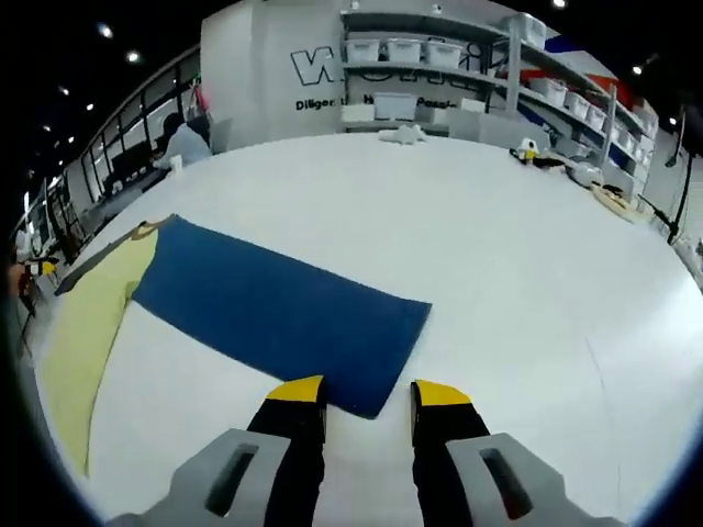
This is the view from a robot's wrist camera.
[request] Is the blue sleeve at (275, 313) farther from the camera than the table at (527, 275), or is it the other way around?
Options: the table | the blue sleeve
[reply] the table
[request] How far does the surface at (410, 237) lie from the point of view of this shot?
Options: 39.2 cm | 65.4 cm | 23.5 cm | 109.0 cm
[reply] 23.5 cm
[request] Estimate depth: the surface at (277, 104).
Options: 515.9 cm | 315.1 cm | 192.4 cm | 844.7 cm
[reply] 192.4 cm
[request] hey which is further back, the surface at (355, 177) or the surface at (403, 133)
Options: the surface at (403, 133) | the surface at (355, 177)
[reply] the surface at (403, 133)
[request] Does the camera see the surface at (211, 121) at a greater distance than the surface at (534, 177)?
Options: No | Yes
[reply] Yes
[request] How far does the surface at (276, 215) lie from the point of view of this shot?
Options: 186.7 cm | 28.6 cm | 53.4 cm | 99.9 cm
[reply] 28.6 cm
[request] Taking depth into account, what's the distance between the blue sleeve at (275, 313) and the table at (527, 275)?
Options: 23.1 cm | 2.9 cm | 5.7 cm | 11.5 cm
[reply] 23.1 cm
